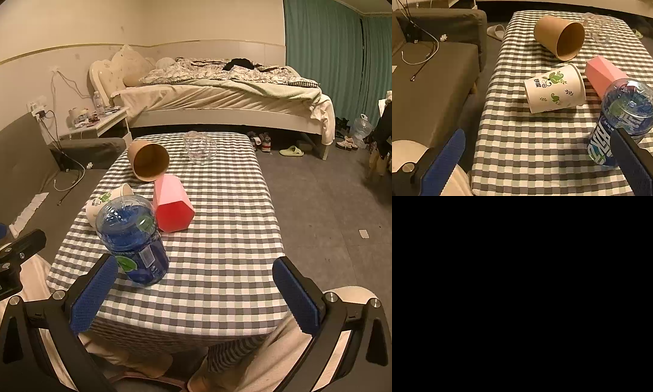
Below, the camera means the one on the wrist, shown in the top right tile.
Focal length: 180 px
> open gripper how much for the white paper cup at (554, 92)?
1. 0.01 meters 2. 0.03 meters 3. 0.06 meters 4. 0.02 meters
3. 0.06 meters
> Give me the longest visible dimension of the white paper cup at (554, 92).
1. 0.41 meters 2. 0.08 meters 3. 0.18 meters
2. 0.08 meters
